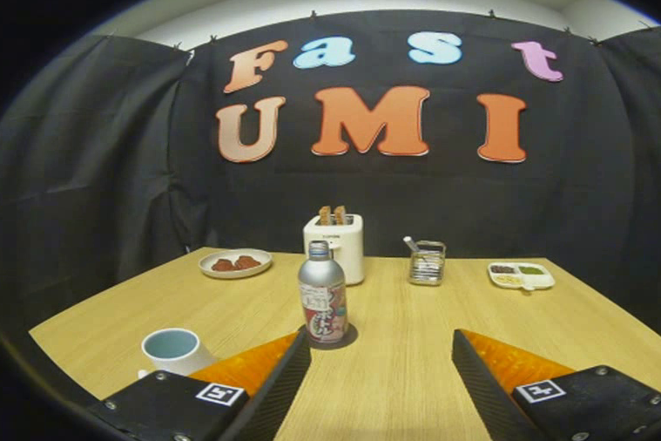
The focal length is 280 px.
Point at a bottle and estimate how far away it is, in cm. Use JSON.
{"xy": [323, 296], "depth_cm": 35.9}
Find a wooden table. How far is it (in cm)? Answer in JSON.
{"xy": [381, 400], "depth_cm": 26.5}
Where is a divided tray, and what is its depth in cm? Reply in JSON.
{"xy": [520, 275], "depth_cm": 60.7}
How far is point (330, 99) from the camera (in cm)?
79.9
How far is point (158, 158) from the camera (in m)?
0.83
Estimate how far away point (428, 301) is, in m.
0.54
